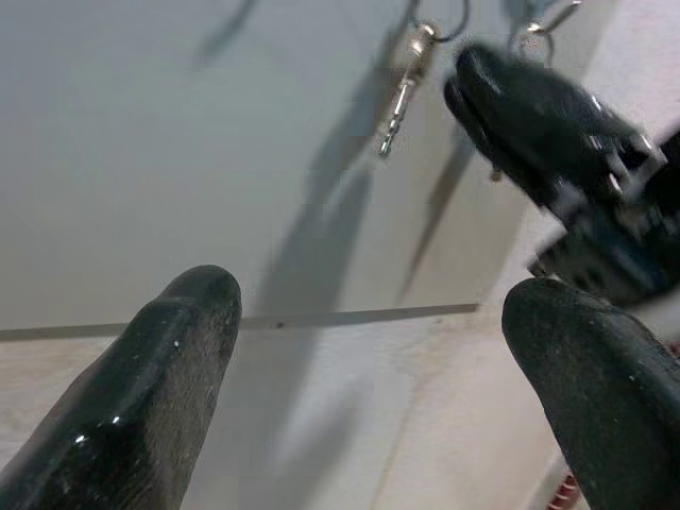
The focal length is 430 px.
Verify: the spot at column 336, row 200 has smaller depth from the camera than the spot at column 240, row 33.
No.
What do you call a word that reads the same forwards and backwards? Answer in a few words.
A palindrome.
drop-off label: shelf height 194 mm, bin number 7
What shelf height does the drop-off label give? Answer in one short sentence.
The label gives a shelf height of 194 mm.
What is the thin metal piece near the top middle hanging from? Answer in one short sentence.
The thin metal piece is hanging from a metal ring.
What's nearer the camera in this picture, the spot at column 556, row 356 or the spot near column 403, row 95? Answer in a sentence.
Of the spot at column 556, row 356 and the spot near column 403, row 95, nearest the camera position is the spot at column 556, row 356.
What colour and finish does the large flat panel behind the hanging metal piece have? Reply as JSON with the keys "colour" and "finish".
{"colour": "pale grey", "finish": "smooth"}
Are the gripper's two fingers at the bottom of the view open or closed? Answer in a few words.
They are open.
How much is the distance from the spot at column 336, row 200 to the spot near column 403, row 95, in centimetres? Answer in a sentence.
The spot at column 336, row 200 and the spot near column 403, row 95 sit about 5.7 cm from each other.
